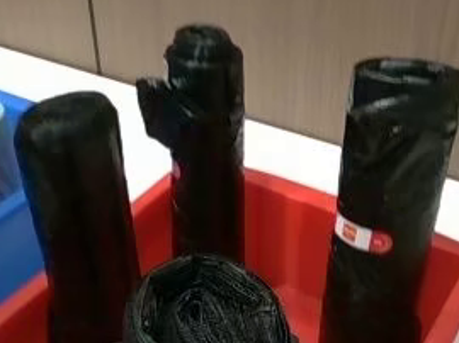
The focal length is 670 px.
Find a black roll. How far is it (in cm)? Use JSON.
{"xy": [67, 140], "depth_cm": 25.1}
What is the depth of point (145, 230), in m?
0.371
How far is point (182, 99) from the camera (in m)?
0.324
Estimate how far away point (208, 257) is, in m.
0.155
